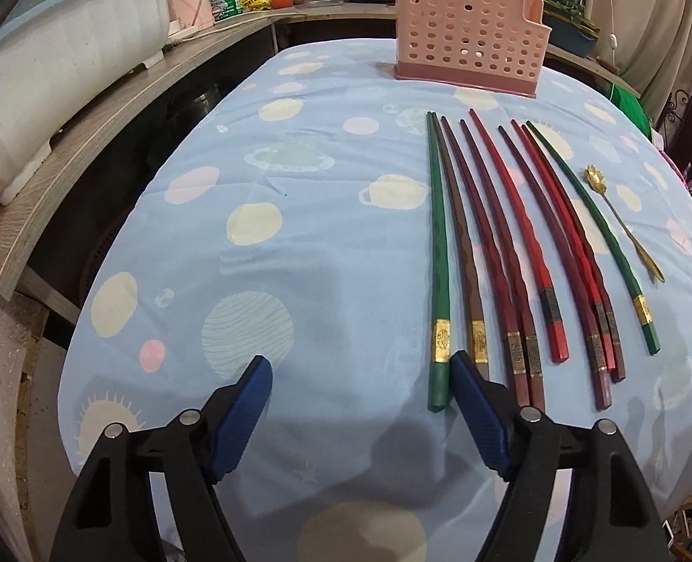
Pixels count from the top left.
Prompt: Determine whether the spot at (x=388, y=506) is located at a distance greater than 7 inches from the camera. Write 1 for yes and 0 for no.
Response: 0

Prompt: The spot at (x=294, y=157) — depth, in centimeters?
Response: About 20.2 centimeters from the camera.

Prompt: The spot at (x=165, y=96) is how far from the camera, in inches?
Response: The depth is 16.8 inches.

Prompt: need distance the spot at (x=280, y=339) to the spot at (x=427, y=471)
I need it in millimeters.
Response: My estimate is 87 millimeters.

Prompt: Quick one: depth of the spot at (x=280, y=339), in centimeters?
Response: That's 13.1 centimeters.

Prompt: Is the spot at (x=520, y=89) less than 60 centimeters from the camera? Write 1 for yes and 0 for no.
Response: 1

